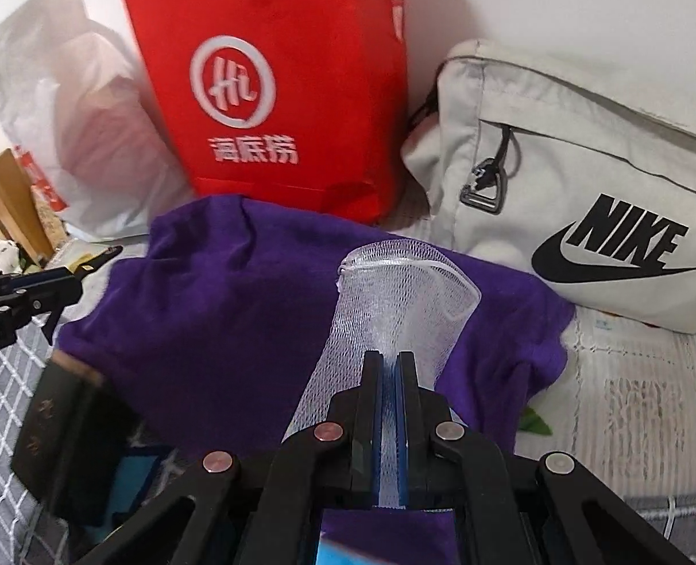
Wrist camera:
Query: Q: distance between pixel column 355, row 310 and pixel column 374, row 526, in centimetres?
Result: Just about 11.6 centimetres.
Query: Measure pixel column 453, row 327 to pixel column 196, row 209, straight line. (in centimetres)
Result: Looks like 29.5 centimetres.
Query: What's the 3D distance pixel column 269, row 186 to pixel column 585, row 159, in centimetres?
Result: Around 26.6 centimetres, point to point.
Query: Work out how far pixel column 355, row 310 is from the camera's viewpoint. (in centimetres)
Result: Roughly 16.3 centimetres.
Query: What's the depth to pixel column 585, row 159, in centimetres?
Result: I'd say 18.4 centimetres.
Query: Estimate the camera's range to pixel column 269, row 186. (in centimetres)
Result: 31.9 centimetres, roughly.
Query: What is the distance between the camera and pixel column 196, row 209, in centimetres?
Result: Depth: 34.0 centimetres.
